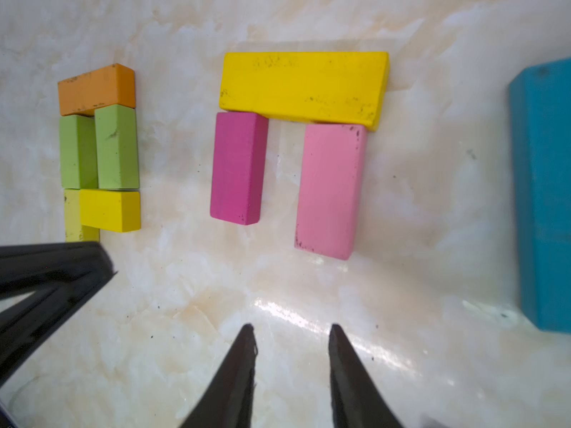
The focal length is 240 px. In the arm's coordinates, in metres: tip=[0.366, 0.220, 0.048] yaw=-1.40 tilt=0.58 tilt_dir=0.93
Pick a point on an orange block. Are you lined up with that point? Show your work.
Orange block: at (104, 86)
Going straight down, the gripper lands at: (330, 299)
Gap right in the image: about -0.179 m
Gap up in the image: about 0.132 m
Image right, in the arm's axes = (cos(yaw), sin(yaw)) = (cos(-1.40), sin(-1.40)) = (0.170, -0.985)
Image up, in the arm's axes = (-sin(yaw), cos(yaw)) = (0.985, 0.170)
Move = gap right * image right + gap up * image up = -0.179 * (0.170, -0.985) + 0.132 * (0.985, 0.170) = (0.100, 0.199) m
New position = tip + move = (0.366, 0.220) + (0.100, 0.199) = (0.466, 0.419) m
Length of the move = sqrt(0.100^2 + 0.199^2) = 0.223 m
Lined up (within 0.02 m)? 0.223 >= 0.02, so no
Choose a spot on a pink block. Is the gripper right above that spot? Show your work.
Pink block: at (335, 143)
Going straight down, the gripper lands at: (330, 299)
Gap right in the image: about 0.007 m
Gap up in the image: about 0.079 m
Image right, in the arm's axes = (cos(yaw), sin(yaw)) = (cos(-1.40), sin(-1.40)) = (0.170, -0.985)
Image up, in the arm's axes = (-sin(yaw), cos(yaw)) = (0.985, 0.170)
Move = gap right * image right + gap up * image up = 0.007 * (0.170, -0.985) + 0.079 * (0.985, 0.170) = (0.079, 0.007) m
New position = tip + move = (0.366, 0.220) + (0.079, 0.007) = (0.445, 0.227) m
Length of the move = sqrt(0.079^2 + 0.007^2) = 0.079 m
Lined up (within 0.02 m)? 0.079 >= 0.02, so no
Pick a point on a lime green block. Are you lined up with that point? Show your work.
Lime green block: at (116, 118)
Going straight down, the gripper lands at: (330, 299)
Gap right in the image: about -0.165 m
Gap up in the image: about 0.109 m
Image right, in the arm's axes = (cos(yaw), sin(yaw)) = (cos(-1.40), sin(-1.40)) = (0.170, -0.985)
Image up, in the arm's axes = (-sin(yaw), cos(yaw)) = (0.985, 0.170)
Move = gap right * image right + gap up * image up = -0.165 * (0.170, -0.985) + 0.109 * (0.985, 0.170) = (0.079, 0.181) m
New position = tip + move = (0.366, 0.220) + (0.079, 0.181) = (0.445, 0.401) m
Length of the move = sqrt(0.079^2 + 0.181^2) = 0.197 m
Lined up (within 0.02 m)? 0.197 >= 0.02, so no
